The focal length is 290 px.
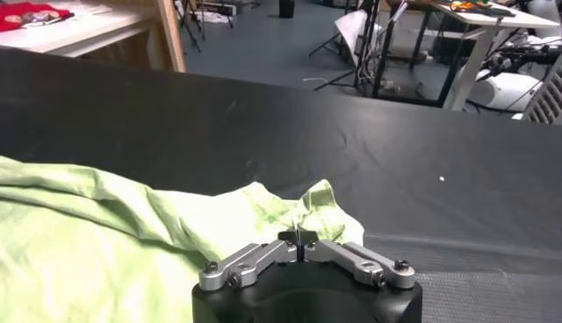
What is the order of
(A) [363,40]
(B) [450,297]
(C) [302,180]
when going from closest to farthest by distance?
1. (B) [450,297]
2. (C) [302,180]
3. (A) [363,40]

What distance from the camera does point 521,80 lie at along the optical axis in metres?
2.138

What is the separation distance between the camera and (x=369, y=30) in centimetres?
211.2

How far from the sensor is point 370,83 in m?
2.382

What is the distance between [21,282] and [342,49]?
3432 millimetres

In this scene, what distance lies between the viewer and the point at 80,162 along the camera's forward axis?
355 mm

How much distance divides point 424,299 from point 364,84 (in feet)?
7.873

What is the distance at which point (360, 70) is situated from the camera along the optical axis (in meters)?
2.143

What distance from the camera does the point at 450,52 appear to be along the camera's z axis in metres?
3.271

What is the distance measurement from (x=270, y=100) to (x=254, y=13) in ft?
16.318

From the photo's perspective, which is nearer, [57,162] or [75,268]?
[75,268]

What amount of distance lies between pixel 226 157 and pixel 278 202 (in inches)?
4.63

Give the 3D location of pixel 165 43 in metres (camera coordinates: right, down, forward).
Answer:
(-0.444, -0.465, 1.089)

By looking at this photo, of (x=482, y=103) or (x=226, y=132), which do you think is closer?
(x=226, y=132)

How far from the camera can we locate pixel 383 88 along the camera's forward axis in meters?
2.430

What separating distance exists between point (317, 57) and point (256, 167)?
3.076m

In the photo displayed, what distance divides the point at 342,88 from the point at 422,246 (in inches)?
93.52

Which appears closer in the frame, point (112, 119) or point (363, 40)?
point (112, 119)

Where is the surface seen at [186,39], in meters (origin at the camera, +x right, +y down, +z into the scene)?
(-1.174, -1.543, 3.516)

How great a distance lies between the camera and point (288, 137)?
41.5 cm

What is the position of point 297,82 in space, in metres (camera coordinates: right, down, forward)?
(0.131, -0.745, 2.591)

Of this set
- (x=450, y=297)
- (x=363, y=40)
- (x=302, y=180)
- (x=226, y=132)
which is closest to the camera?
(x=450, y=297)

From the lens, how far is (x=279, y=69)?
2.837 m
